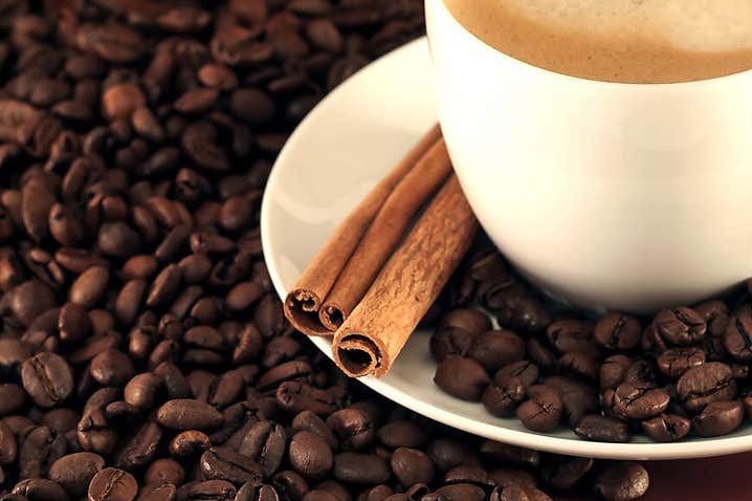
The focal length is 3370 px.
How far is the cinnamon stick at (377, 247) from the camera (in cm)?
77.3
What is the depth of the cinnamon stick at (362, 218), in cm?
76.3
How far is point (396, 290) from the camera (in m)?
0.76
